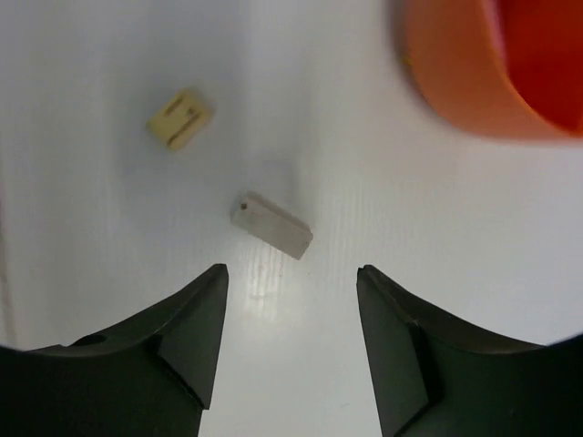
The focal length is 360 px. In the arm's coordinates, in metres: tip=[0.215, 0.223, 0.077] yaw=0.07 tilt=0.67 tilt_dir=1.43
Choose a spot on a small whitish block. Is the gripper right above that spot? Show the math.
Small whitish block: pixel (270, 223)
Going straight down, the gripper lands at: (270, 227)
Offset right in the image: about -0.001 m
Offset up in the image: about 0.003 m
Image right, in the arm's axes = (cos(yaw), sin(yaw)) = (cos(0.07), sin(0.07)) = (0.998, 0.070)
Image up, in the arm's axes = (-sin(yaw), cos(yaw)) = (-0.070, 0.998)
Move = offset right * image right + offset up * image up = -0.001 * (0.998, 0.070) + 0.003 * (-0.070, 0.998) = (-0.001, 0.003) m
New position = tip + move = (0.215, 0.223) + (-0.001, 0.003) = (0.214, 0.226) m
Length of the move = sqrt((-0.001)^2 + 0.003^2) = 0.003 m
Lined up (within 0.02 m)? 0.003 < 0.02, so yes
